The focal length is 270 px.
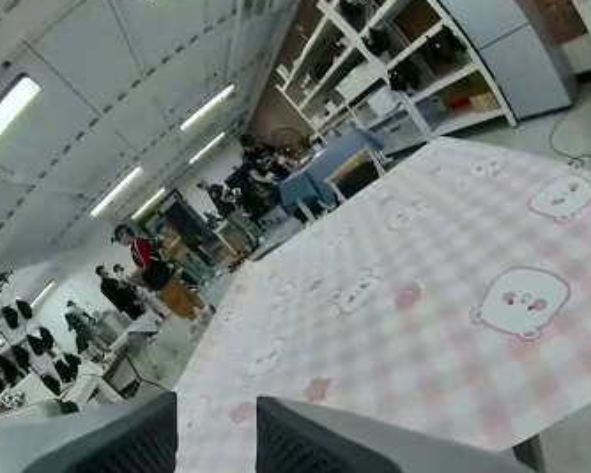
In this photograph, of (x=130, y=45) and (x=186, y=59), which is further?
(x=186, y=59)

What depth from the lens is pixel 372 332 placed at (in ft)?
1.017

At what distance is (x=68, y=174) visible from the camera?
273.9 centimetres

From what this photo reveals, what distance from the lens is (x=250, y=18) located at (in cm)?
308.4

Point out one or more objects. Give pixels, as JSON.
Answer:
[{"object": "table", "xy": [528, 456]}]

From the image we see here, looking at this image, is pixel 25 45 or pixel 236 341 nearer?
pixel 236 341

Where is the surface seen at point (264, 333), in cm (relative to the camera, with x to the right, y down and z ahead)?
(-5.1, 17.6, 46.5)

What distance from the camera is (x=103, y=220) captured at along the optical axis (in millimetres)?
3963

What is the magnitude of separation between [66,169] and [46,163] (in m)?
0.397

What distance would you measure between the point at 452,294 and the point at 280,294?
359mm

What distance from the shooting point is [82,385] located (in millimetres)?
1072

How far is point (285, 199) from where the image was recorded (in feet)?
9.166

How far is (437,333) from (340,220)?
495 mm

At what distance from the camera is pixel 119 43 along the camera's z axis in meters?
1.888

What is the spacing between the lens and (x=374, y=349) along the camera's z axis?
28.4cm

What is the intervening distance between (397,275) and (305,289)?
197mm

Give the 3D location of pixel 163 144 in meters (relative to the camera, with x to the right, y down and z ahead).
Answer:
(-2.348, -1.785, 4.462)

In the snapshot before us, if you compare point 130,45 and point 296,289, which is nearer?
point 296,289
